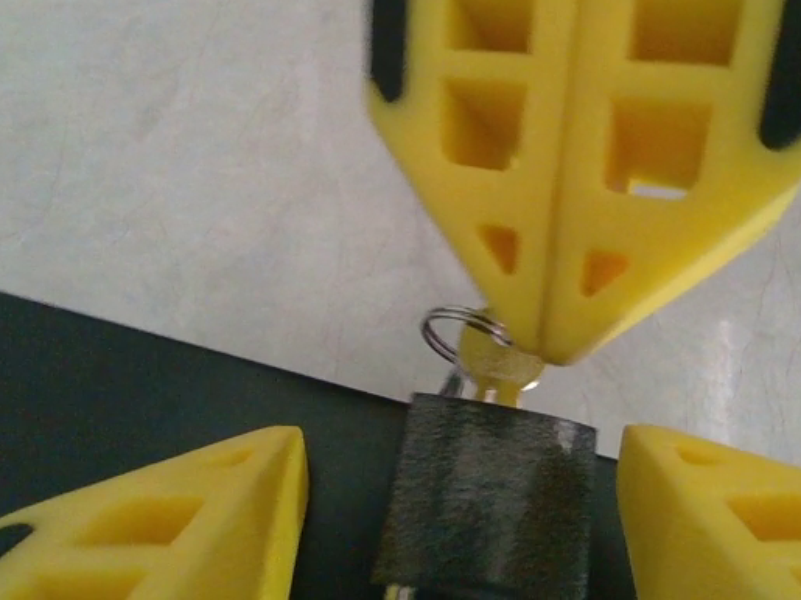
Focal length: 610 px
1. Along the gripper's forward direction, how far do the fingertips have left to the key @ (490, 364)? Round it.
Roughly 1 centimetre.
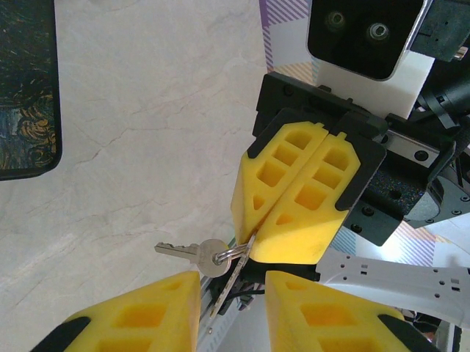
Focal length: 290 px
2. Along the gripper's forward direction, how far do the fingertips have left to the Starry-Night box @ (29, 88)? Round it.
Roughly 8 centimetres.
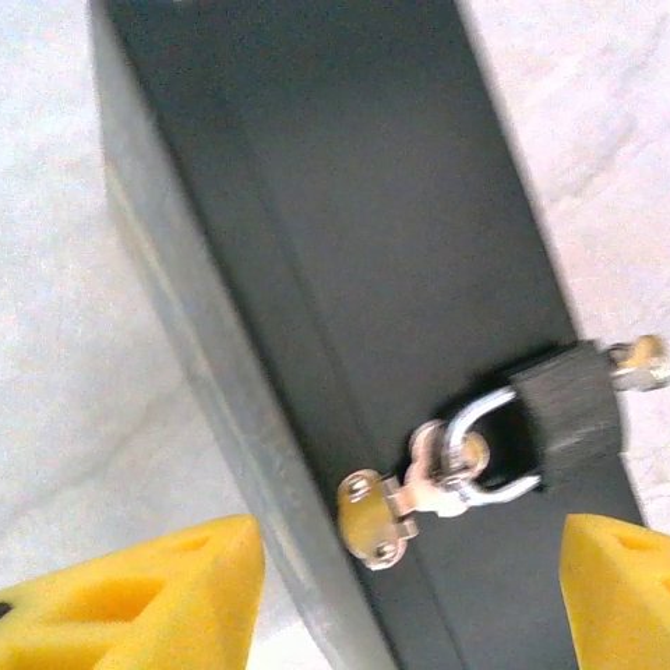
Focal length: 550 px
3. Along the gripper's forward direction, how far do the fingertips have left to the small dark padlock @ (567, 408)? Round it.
Roughly 4 centimetres.
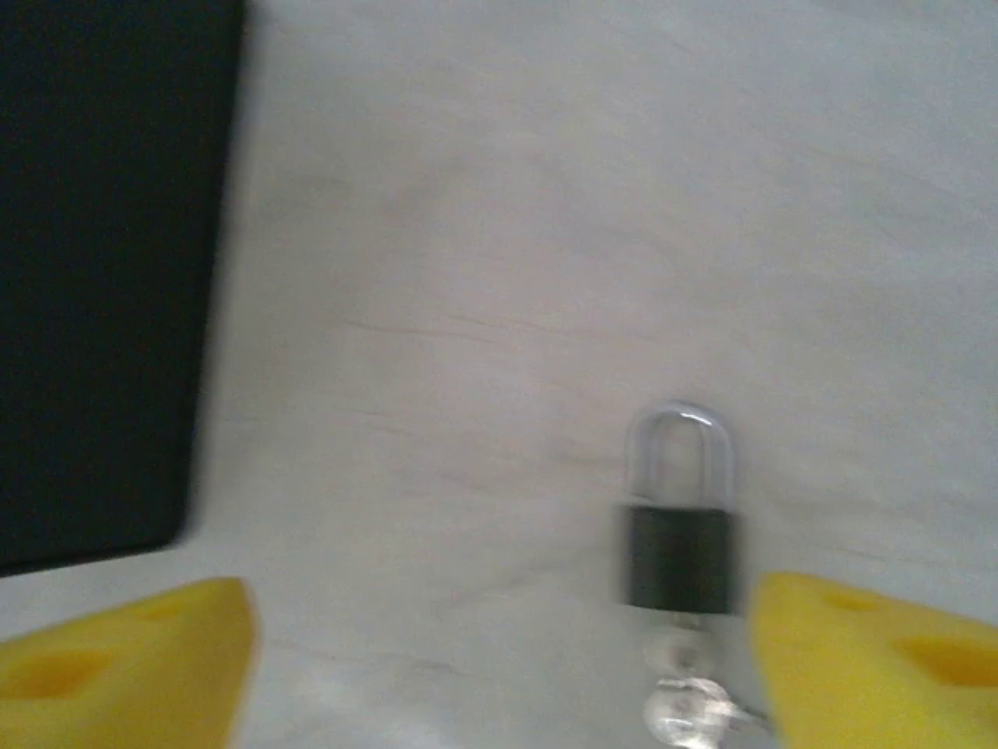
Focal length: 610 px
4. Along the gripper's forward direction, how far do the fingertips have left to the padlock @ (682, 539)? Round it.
Roughly 6 centimetres.
